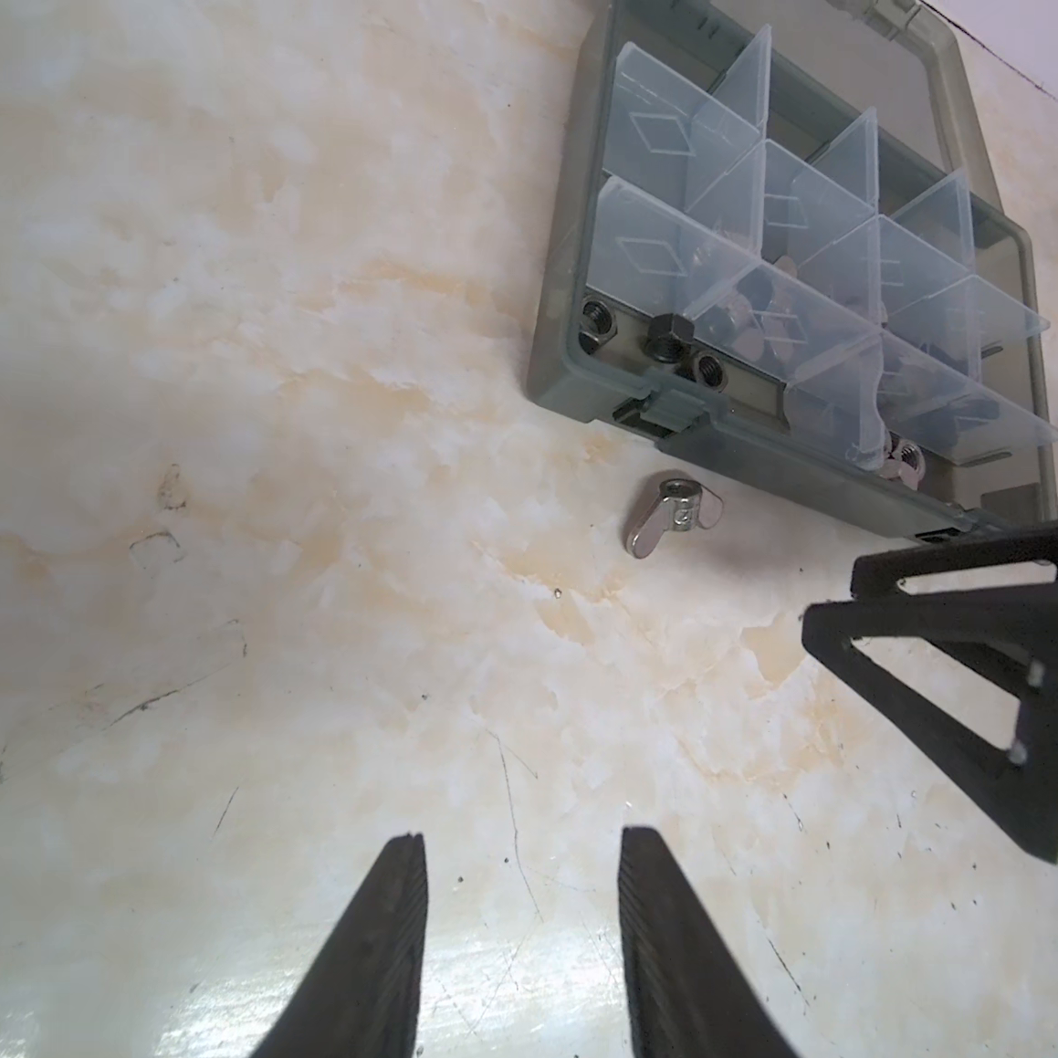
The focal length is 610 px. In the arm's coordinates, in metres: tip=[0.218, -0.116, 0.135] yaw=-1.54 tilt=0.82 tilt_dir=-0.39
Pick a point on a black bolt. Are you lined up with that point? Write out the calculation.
Black bolt: pixel (669, 329)
Spot straight below the gripper: (364, 786)
Error right in the picture ≈ 0.117 m
Error up in the picture ≈ 0.174 m
Picture right, in the arm's axes = (cos(yaw), sin(yaw)) = (cos(-1.54), sin(-1.54)) = (0.031, -1.000)
Picture up, in the arm's axes = (-sin(yaw), cos(yaw)) = (1.000, 0.031)
Move = error right × picture right + error up × picture up = 0.117 × (0.031, -1.000) + 0.174 × (1.000, 0.031) = (0.178, -0.112) m
Target = tip + move = (0.218, -0.116) + (0.178, -0.112) = (0.396, -0.228) m
Length of the move = √(0.178² + (-0.112)²) = 0.210 m
Lined up (within 0.02 m)? 0.210 ≥ 0.02, so no
